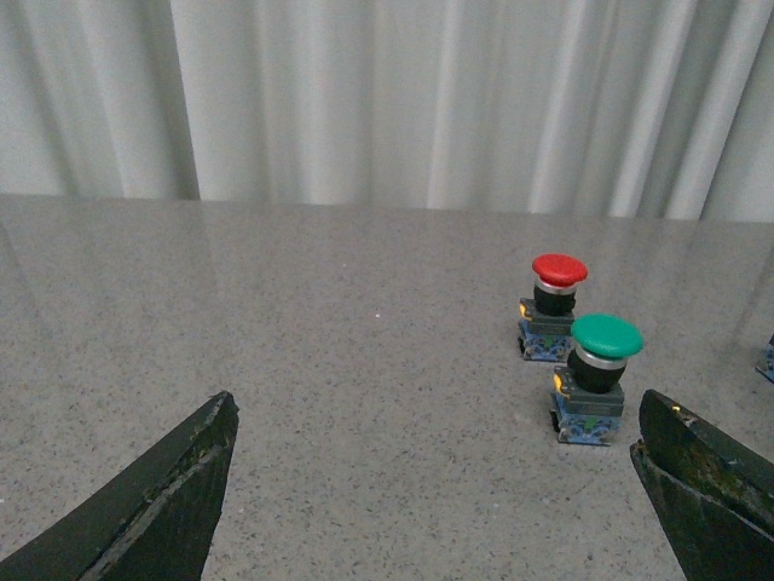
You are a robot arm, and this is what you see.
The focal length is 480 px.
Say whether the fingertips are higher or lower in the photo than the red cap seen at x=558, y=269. Lower
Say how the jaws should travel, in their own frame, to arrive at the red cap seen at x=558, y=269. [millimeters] right by 113 / down by 84 / forward by 227
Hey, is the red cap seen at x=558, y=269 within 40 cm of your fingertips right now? Yes
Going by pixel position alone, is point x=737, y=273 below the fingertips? No
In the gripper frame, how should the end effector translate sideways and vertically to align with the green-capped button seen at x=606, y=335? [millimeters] right by 112 / down by 81
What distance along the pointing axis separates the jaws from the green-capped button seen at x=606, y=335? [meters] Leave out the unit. 0.140
